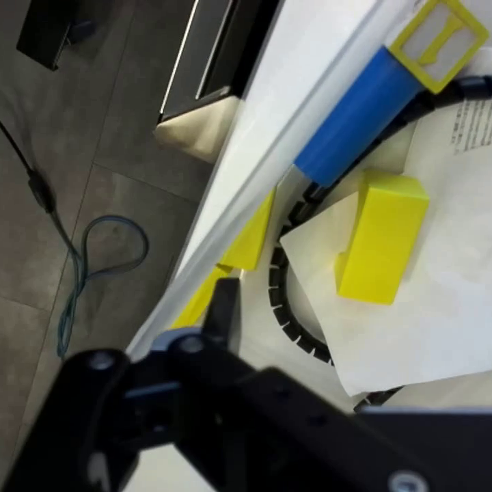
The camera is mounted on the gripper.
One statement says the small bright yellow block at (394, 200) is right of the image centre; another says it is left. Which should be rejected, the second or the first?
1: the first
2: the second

2

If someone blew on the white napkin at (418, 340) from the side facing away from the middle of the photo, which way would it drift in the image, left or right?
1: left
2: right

1

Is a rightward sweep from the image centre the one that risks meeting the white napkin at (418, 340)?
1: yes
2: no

1

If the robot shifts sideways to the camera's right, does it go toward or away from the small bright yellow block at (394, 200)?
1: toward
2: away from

1

